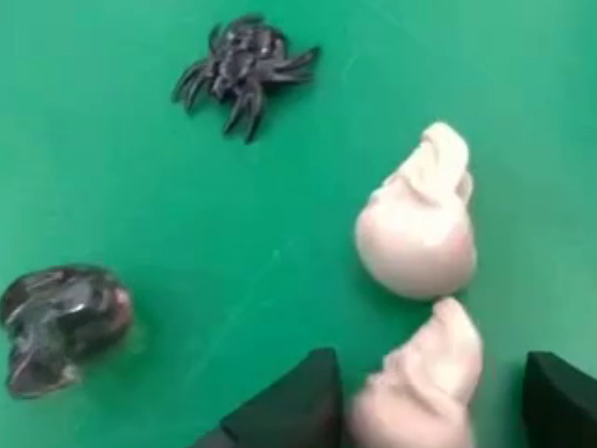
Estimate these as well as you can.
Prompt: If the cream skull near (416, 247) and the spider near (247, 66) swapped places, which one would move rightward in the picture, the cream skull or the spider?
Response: The spider.

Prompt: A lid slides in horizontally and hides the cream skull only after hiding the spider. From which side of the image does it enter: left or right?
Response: Left.

